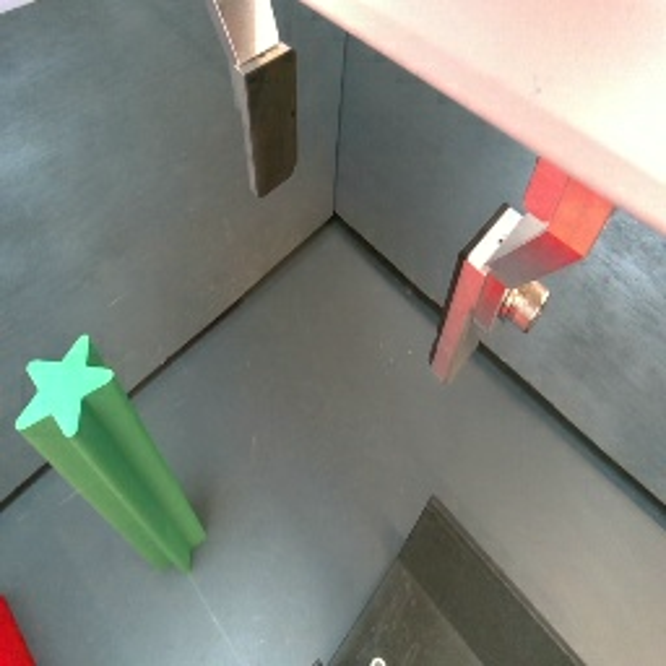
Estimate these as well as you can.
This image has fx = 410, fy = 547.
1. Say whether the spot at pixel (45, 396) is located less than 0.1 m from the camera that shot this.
nope
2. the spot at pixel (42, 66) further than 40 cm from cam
nope
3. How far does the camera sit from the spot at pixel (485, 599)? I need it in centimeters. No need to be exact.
23 cm
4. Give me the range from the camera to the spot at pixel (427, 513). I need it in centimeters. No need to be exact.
25 cm
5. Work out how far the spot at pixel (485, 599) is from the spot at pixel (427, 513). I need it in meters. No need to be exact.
0.05 m
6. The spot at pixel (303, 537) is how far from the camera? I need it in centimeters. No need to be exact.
27 cm
